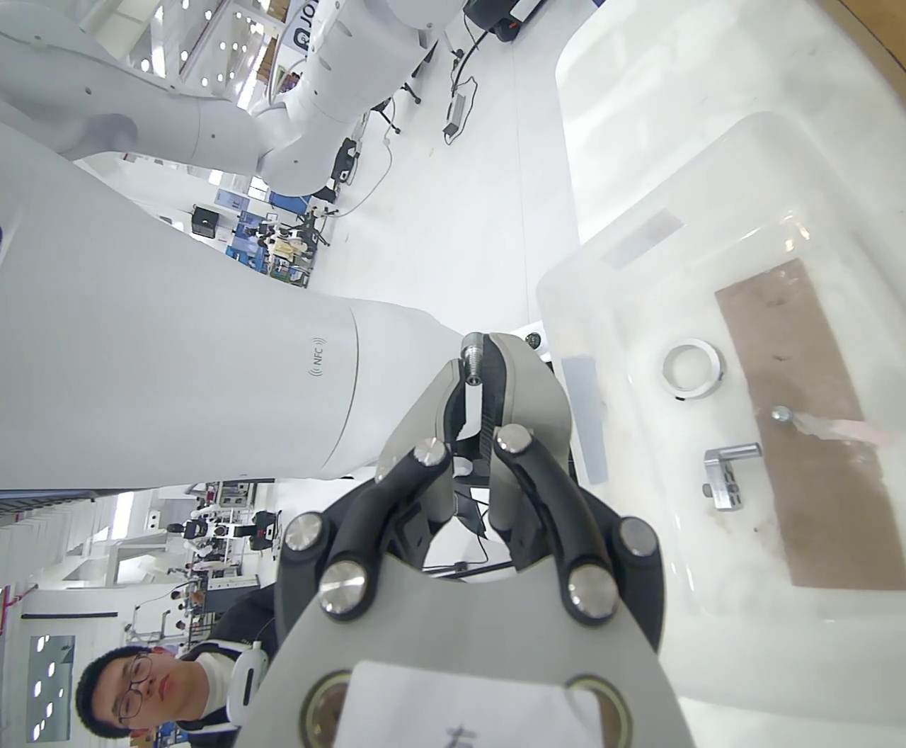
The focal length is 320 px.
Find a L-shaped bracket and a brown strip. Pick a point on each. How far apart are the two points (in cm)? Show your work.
L-shaped bracket: at (725, 471), depth ≈ 23.7 cm
Brown strip: at (812, 491), depth ≈ 20.2 cm
Gap in the image plane ≈ 2.9 cm
Depth gap = 23.7 - 20.2 = 3.5 cm
Distance = √(gap in the image plane² + depth gap²) = √(2.9² + 3.5²) = 4.5 cm
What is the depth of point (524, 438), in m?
0.084
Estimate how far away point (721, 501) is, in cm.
23.3
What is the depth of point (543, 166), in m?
1.502
